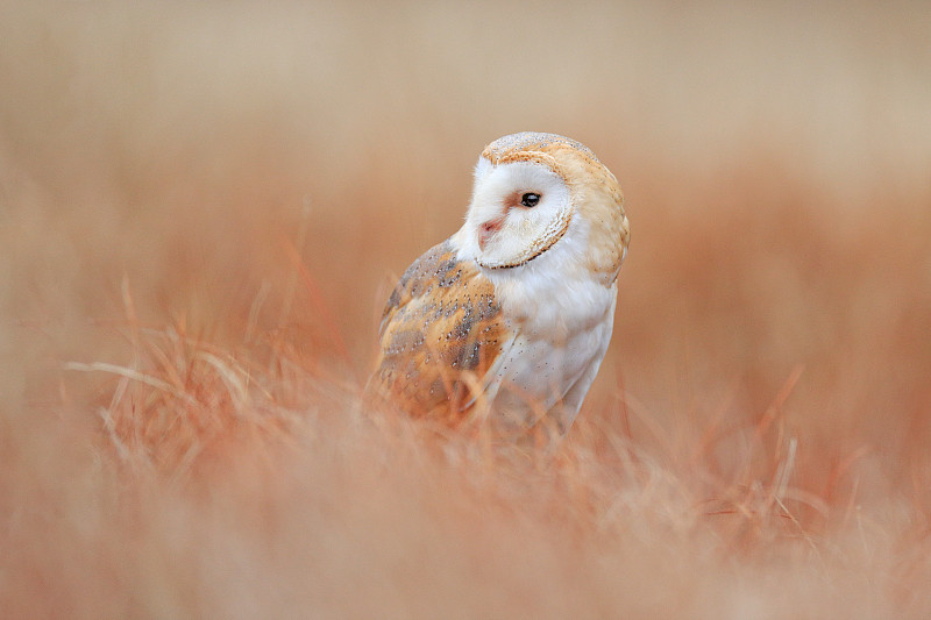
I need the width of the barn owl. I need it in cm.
Approx. 11.4 cm.
